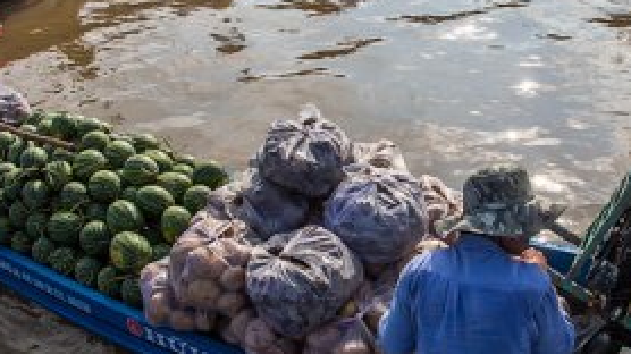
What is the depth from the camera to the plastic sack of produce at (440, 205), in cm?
563.3
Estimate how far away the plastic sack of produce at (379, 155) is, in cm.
574.2
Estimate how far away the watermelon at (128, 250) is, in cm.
550.8
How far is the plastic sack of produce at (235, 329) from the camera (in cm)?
491.4
